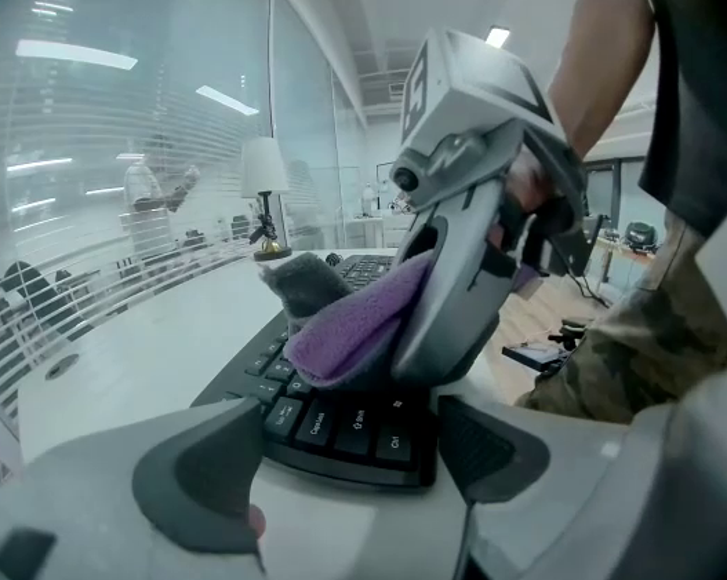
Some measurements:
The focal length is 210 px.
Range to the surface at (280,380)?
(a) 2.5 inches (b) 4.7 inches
(b) 4.7 inches
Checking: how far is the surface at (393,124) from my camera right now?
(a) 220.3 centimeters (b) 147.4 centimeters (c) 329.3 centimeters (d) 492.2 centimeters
(c) 329.3 centimeters
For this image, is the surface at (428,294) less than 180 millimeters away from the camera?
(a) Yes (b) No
(a) Yes
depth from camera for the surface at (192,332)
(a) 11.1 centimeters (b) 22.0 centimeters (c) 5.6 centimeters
(b) 22.0 centimeters
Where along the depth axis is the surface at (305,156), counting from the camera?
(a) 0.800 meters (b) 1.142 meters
(b) 1.142 meters
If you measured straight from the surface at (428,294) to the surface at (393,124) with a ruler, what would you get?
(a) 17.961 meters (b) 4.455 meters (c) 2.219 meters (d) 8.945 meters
(b) 4.455 meters
